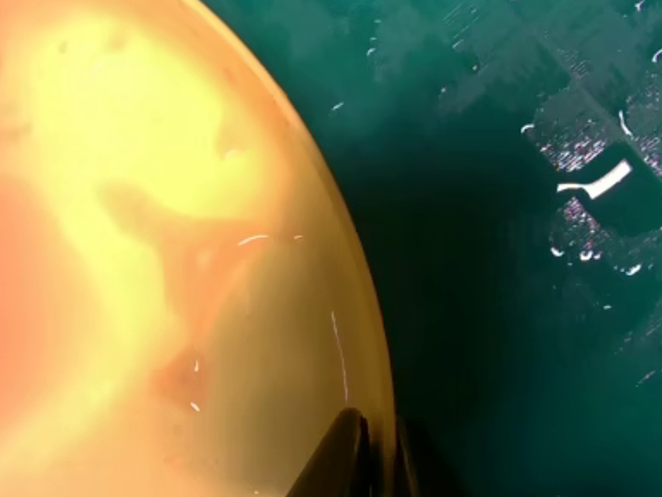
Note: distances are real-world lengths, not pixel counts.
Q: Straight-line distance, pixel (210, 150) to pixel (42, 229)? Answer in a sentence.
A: The distance is about 4 cm.
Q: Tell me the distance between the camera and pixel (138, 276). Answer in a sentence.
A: I'd say 11 cm.
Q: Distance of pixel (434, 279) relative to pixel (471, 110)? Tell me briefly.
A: ~3 cm
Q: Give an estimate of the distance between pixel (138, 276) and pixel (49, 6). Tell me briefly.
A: Just about 6 cm.
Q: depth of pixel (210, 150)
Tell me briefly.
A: Maybe 10 cm.
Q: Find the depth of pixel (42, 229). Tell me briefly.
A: About 11 cm from the camera.
